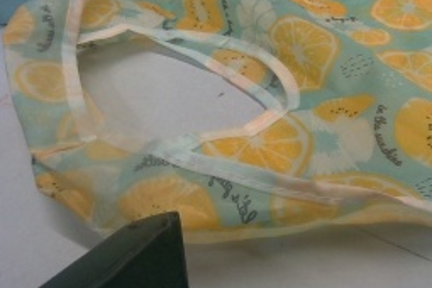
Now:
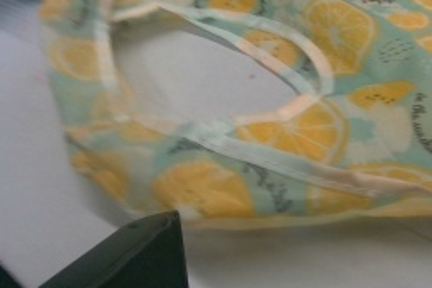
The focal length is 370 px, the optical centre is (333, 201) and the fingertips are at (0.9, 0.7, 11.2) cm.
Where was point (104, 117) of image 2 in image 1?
[70, 138]
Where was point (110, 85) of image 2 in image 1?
[76, 106]
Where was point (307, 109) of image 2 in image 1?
[273, 124]
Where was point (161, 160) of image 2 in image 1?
[127, 176]
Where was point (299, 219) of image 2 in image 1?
[268, 230]
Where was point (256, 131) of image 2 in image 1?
[222, 146]
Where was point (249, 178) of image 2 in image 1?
[215, 191]
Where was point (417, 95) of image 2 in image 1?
[378, 107]
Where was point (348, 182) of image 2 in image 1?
[310, 191]
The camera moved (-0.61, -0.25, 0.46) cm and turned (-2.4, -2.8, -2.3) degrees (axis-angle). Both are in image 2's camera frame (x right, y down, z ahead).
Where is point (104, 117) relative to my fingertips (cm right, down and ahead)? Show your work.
Match in image 1: (70, 138)
Lens distortion: small
With the camera's turn undone = (70, 138) rotated by (2.4, 2.8, 2.3) degrees = (97, 114)
Parallax in x = 97 - 104 = -7 px, too small to triangulate
Estimated depth ~ 18.3 cm
Right of the camera = (x - centre x) * depth / focal length = (104 - 333) * 18.3 / 370 = -11.3 cm
Down from the camera = (y - centre y) * depth / focal length = (117 - 201) * 18.3 / 370 = -4.2 cm
Offset = (right, down, depth) - fingertips = (-11.3, -4.2, 18.3) - (0.9, 0.7, 11.2) = (-12.2, -4.9, 7.1) cm
Is that point where the fingertips would close? no
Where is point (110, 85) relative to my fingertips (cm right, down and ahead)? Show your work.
Match in image 1: (76, 106)
Lens distortion: small
With the camera's turn undone = (76, 106) rotated by (2.4, 2.8, 2.3) degrees = (103, 83)
Parallax in x = 103 - 110 = -7 px, too small to triangulate
Estimated depth ~ 19.1 cm
Right of the camera = (x - centre x) * depth / focal length = (110 - 333) * 19.1 / 370 = -11.5 cm
Down from the camera = (y - centre y) * depth / focal length = (85 - 201) * 19.1 / 370 = -6.0 cm
Offset = (right, down, depth) - fingertips = (-11.5, -6.0, 19.1) - (0.9, 0.7, 11.2) = (-12.4, -6.7, 7.9) cm
Is that point where the fingertips would close? no
